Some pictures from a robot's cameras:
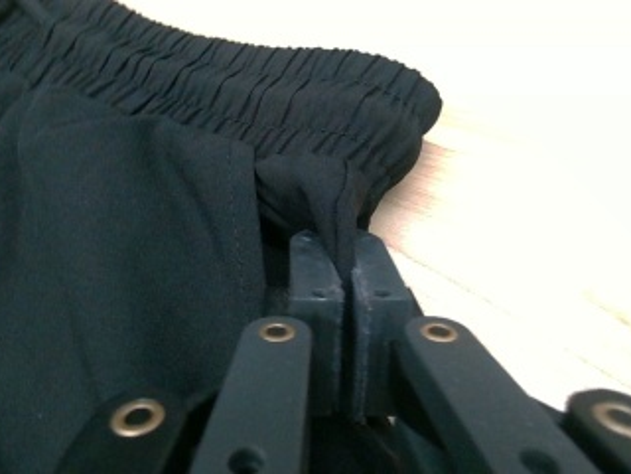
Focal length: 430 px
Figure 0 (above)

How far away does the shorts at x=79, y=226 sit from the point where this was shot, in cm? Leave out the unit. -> 13
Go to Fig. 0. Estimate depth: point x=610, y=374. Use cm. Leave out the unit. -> 11
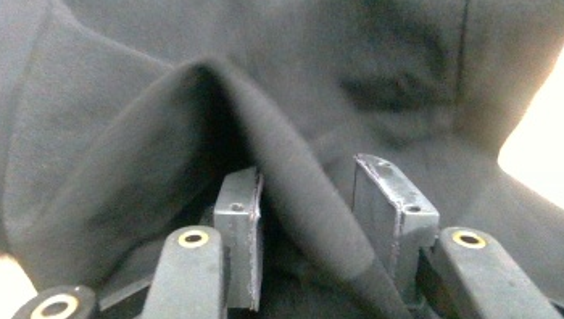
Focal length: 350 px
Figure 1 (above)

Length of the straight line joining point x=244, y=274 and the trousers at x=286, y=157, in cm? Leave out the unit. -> 3
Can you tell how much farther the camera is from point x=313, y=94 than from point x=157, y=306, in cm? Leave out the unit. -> 11
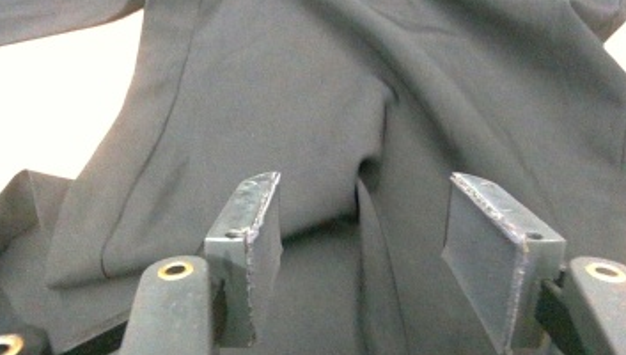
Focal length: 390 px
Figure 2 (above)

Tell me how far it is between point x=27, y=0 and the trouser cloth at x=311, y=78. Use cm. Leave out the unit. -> 22
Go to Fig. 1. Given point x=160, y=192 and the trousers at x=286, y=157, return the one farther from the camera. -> point x=160, y=192
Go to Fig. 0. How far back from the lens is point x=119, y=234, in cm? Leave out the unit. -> 13
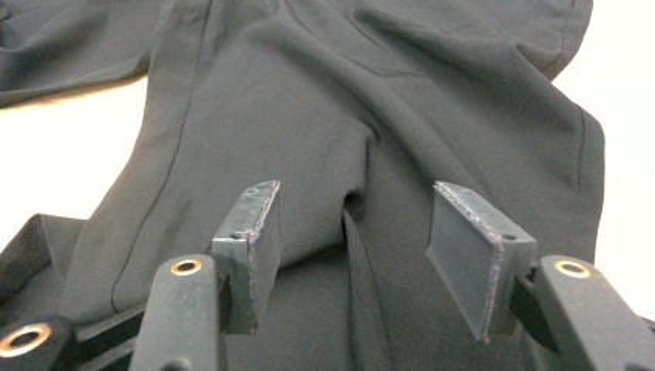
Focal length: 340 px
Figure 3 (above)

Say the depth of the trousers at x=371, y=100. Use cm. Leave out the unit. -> 21
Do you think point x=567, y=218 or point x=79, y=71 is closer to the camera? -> point x=567, y=218
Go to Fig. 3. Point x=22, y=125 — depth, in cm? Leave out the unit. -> 23
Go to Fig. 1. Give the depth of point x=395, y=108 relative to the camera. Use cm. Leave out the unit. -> 17
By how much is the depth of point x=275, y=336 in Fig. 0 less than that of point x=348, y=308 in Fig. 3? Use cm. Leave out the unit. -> 7
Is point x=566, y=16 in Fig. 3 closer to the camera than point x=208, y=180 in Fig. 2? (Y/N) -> N
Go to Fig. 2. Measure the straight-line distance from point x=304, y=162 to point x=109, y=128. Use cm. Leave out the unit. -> 11
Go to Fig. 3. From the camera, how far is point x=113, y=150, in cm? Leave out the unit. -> 21
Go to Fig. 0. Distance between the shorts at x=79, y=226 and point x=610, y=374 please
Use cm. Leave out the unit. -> 15
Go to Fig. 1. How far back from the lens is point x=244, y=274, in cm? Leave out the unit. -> 8
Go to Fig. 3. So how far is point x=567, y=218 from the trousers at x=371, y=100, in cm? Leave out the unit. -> 12
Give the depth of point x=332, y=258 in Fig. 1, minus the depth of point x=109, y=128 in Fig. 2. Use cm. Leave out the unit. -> -13
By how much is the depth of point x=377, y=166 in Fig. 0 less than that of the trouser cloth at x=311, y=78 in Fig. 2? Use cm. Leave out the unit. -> 9
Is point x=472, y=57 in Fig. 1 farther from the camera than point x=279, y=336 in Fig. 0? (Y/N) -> Y
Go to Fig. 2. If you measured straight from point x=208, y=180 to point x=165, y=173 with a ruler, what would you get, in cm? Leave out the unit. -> 2
